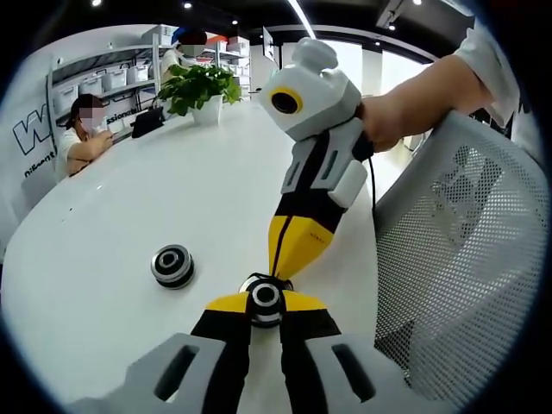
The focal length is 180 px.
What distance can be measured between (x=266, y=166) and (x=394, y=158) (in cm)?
308.3

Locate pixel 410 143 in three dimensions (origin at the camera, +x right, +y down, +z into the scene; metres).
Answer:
(2.946, -1.425, 2.898)

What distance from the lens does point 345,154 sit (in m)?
0.11

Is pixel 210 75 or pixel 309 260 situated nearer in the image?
pixel 309 260

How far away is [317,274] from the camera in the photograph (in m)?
0.16

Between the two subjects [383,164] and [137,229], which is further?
[383,164]

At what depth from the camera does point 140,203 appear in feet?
0.79

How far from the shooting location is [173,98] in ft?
1.91

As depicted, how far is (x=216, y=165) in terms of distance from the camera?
33.9 centimetres

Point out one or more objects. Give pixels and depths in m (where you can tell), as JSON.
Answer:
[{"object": "small metal wheel", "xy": [263, 296], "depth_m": 0.126}, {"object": "mesh chair", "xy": [457, 250]}]

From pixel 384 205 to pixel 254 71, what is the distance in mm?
5604

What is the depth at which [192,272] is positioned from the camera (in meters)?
0.15

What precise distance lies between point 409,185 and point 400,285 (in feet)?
0.42

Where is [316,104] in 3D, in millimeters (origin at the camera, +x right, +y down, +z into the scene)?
(32, -76, 114)

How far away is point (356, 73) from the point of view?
3599 mm

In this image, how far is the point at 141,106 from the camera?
1900mm

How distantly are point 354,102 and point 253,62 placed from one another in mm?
5717

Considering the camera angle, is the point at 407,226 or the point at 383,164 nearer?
the point at 407,226
